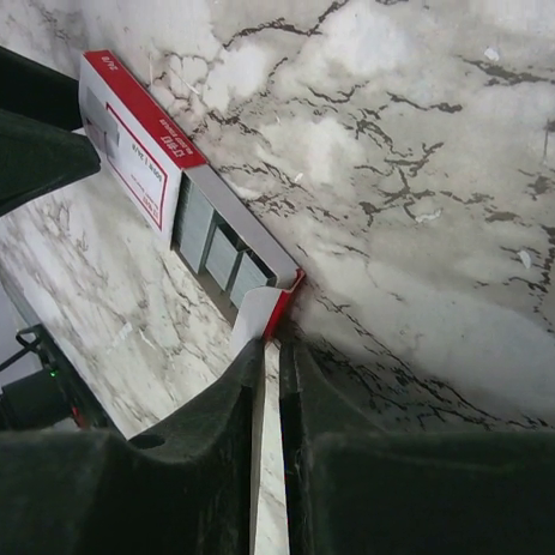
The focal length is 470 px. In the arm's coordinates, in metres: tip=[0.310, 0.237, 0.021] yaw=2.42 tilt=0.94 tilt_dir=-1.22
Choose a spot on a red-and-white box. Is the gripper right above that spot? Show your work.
Red-and-white box: at (143, 146)
Spot straight below the gripper: (291, 339)
Error right in the image: about -0.060 m
Error up in the image: about 0.054 m
Image right, in the arm's axes = (cos(yaw), sin(yaw)) = (cos(2.42), sin(2.42)) = (-0.751, 0.661)
Image up, in the arm's axes = (-sin(yaw), cos(yaw)) = (-0.661, -0.751)
Move = error right * image right + error up * image up = -0.060 * (-0.751, 0.661) + 0.054 * (-0.661, -0.751) = (0.009, -0.080) m
Goal = tip + move = (0.310, 0.237) + (0.009, -0.080) = (0.319, 0.157) m
Distance to move = sqrt(0.009^2 + (-0.080)^2) = 0.081 m
Lined up (within 0.02 m)? 0.081 >= 0.02, so no
